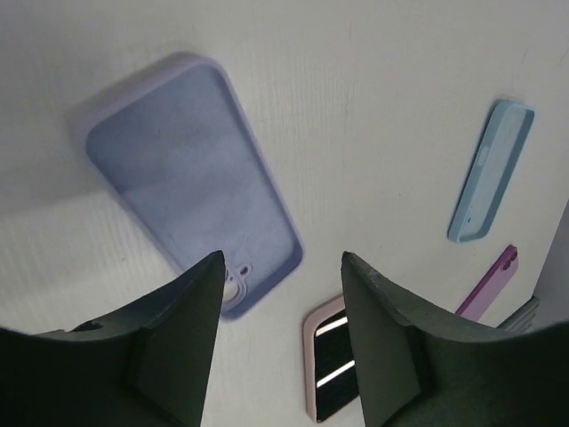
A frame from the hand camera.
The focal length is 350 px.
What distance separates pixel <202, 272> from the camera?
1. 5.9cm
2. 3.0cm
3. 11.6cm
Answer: 3. 11.6cm
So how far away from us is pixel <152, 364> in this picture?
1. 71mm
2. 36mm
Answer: 1. 71mm
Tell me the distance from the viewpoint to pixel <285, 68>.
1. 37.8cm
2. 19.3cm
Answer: 2. 19.3cm
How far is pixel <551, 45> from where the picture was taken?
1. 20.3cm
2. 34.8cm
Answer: 2. 34.8cm
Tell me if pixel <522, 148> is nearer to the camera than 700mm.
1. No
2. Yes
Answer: 2. Yes
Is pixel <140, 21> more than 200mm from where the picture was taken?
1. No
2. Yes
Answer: 1. No
